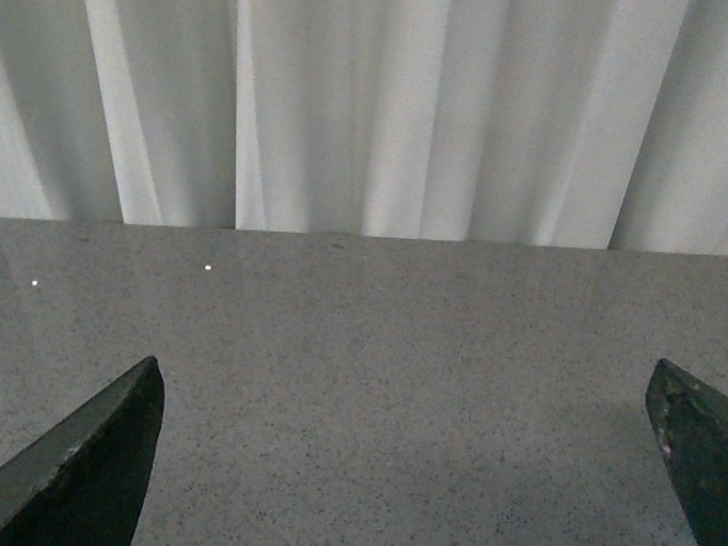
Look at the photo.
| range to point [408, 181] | 65 centimeters |
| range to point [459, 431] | 45 centimeters |
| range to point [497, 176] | 66 centimeters |
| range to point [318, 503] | 39 centimeters |
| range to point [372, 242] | 69 centimeters |
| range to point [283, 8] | 53 centimeters |
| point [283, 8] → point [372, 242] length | 28 centimeters |
